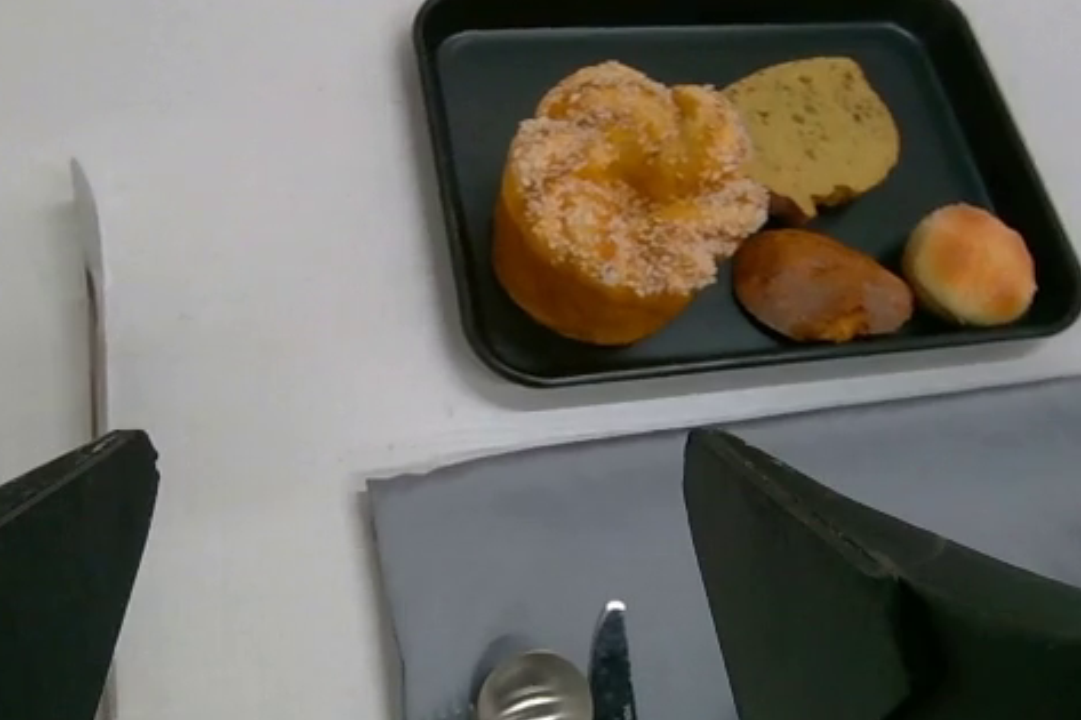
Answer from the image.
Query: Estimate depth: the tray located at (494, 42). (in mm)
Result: 513
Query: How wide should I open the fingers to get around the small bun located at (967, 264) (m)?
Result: 0.066
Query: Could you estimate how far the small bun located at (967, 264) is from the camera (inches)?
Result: 17.7
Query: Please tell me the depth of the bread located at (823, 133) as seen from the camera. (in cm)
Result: 48.7
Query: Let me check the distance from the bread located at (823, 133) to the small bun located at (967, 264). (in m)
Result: 0.101
